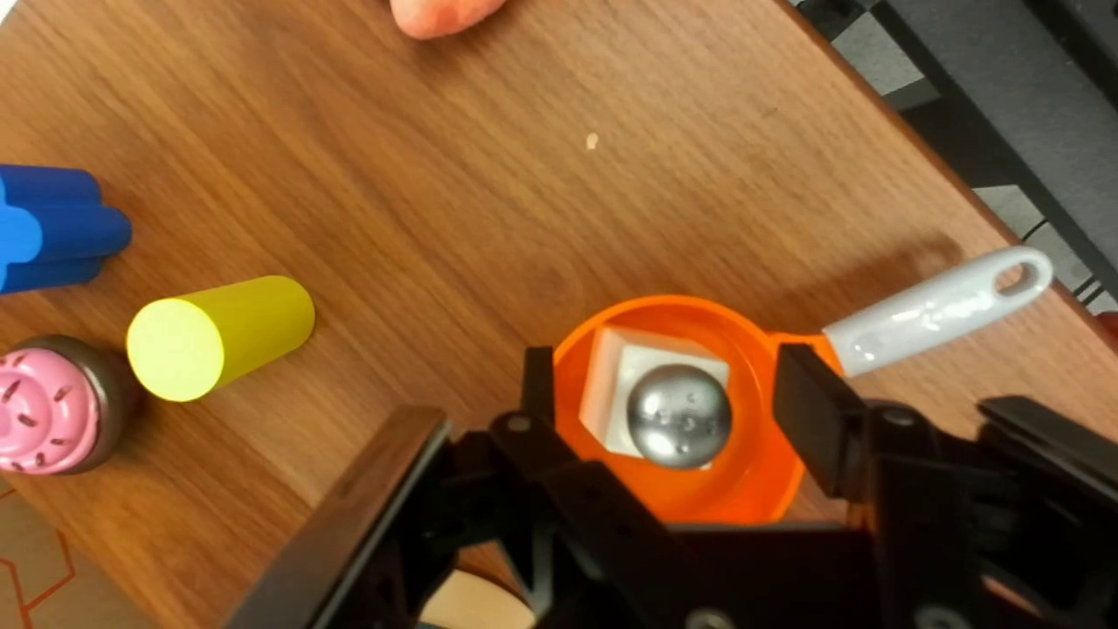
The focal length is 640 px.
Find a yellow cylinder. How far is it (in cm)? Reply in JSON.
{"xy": [207, 335], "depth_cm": 18.8}
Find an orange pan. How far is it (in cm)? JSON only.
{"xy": [739, 492], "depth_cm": 22.6}
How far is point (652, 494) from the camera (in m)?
0.23
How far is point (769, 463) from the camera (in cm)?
21.8
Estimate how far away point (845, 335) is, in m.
0.20
